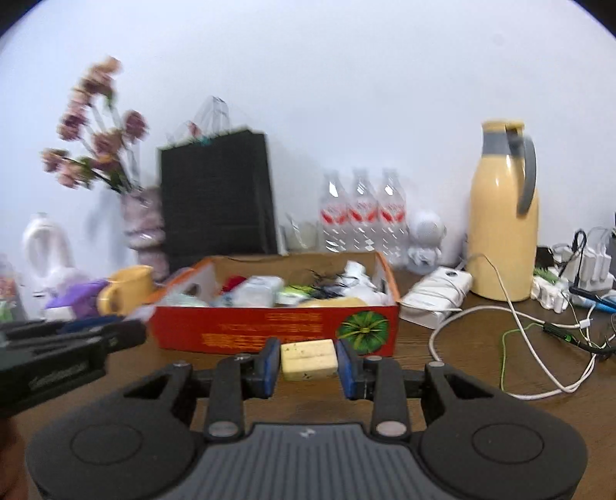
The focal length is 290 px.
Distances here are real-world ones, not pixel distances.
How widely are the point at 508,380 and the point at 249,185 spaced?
53.9 centimetres

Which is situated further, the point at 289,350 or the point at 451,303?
the point at 451,303

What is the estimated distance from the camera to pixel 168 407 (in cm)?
6.1

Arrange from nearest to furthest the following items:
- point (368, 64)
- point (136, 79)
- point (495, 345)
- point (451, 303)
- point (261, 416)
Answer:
1. point (261, 416)
2. point (495, 345)
3. point (451, 303)
4. point (368, 64)
5. point (136, 79)

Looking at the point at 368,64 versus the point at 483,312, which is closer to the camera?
the point at 483,312

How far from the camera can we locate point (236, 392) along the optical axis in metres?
0.072

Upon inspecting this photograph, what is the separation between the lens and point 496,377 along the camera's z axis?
0.259 metres

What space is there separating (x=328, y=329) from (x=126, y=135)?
59.5 cm

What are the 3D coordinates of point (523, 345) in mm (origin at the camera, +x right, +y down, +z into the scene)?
(286, 92, 299)

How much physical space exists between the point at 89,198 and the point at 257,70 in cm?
70.7

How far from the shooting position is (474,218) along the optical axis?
1.445 ft

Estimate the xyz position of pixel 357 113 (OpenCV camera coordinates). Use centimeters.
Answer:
(10.8, -36.3, 55.8)

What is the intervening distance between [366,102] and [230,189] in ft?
1.168

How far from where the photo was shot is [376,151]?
58.2 cm

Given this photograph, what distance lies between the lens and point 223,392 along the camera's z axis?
0.072 metres

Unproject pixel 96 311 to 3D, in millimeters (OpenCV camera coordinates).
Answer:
(-407, 66, 436)

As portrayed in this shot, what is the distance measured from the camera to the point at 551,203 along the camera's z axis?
529mm

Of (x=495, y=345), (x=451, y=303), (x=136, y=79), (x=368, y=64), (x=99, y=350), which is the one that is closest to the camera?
(x=99, y=350)

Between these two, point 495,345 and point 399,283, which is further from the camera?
point 399,283

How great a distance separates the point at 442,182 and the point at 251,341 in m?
0.533

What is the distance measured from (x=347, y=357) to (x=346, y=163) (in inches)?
22.59

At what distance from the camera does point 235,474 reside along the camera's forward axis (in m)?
0.042

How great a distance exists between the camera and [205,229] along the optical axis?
59.4 centimetres
